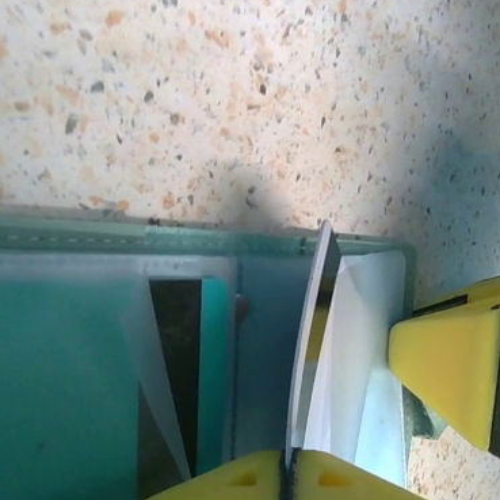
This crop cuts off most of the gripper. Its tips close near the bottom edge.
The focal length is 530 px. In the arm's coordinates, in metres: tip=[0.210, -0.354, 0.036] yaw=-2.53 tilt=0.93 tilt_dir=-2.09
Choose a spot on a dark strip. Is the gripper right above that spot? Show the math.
Dark strip: at (172, 370)
Going straight down, the gripper lands at: (206, 448)
Error right in the picture ≈ -0.008 m
Error up in the picture ≈ 0.019 m
Picture right, in the arm's axes = (cos(yaw), sin(yaw)) = (cos(-2.53), sin(-2.53)) = (-0.819, -0.574)
Picture up, in the arm's axes = (-sin(yaw), cos(yaw)) = (0.574, -0.819)
Move = error right × picture right + error up × picture up = -0.008 × (-0.819, -0.574) + 0.019 × (0.574, -0.819) = (0.017, -0.011) m
New position = tip + move = (0.210, -0.354) + (0.017, -0.011) = (0.227, -0.365) m
Distance to move = √(0.017² + (-0.011)²) = 0.02025 m
Lined up (within 0.02 m)? 0.02025 ≥ 0.02, so no
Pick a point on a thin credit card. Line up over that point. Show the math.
Thin credit card: at (309, 329)
Going straight down, the gripper lands at: (206, 448)
Error right in the picture ≈ 0.008 m
Error up in the picture ≈ 0.026 m
Picture right, in the arm's axes = (cos(yaw), sin(yaw)) = (cos(-2.53), sin(-2.53)) = (-0.819, -0.574)
Picture up, in the arm's axes = (-sin(yaw), cos(yaw)) = (0.574, -0.819)
Move = error right × picture right + error up × picture up = 0.008 × (-0.819, -0.574) + 0.026 × (0.574, -0.819) = (0.008, -0.026) m
New position = tip + move = (0.210, -0.354) + (0.008, -0.026) = (0.218, -0.380) m
Distance to move = √(0.008² + (-0.026)²) = 0.027 m
Already lined up (within 0.02 m)? 0.027 ≥ 0.02, so no
